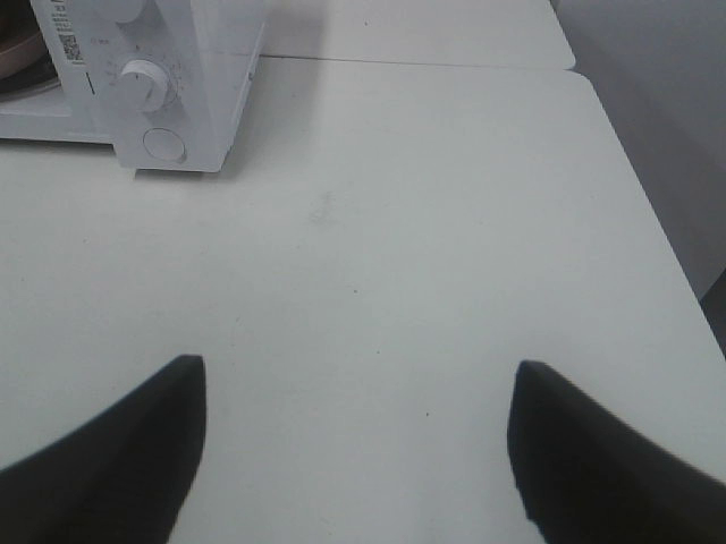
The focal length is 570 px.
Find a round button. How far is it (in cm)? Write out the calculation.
Pixel: (165, 146)
Edges: (144, 145), (184, 145)
Apparent span = 184 - 144 = 40 px
Physical span ~ 3.4 cm
Depth = focal length * physical span / apparent span = 570 * 3.4 / 40 = 48.5 cm
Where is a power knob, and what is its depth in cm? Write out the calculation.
Pixel: (144, 85)
Edges: (127, 103), (162, 68)
Apparent span = sqrt((162 - 127)**2 + (103 - 68)**2) = 49 px
Physical span ~ 3.9 cm
Depth = focal length * physical span / apparent span = 570 * 3.9 / 49 = 45.4 cm
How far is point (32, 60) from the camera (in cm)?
54.6
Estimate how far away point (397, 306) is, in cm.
43.5
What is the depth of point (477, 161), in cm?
56.4
